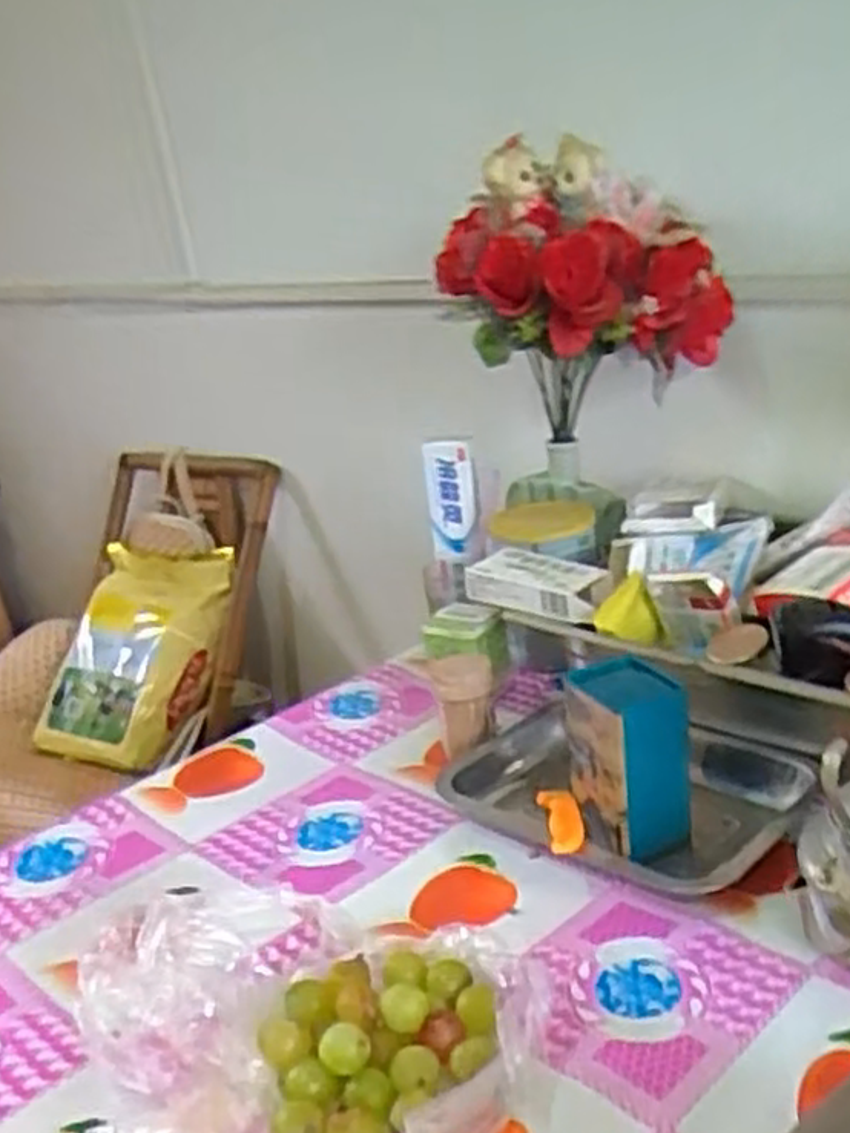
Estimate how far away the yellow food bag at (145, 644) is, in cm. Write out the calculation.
Edge pixels: (216, 547), (123, 772)
Real size ≈ 38.1 cm
Size in pixels = √((216 − 123)² + (772 − 547)²) = 243 px
Focal length ≈ 1090 px
Depth = focal length × real size / size in pixels = 1090 × 38.1 / 243 = 170.9 cm
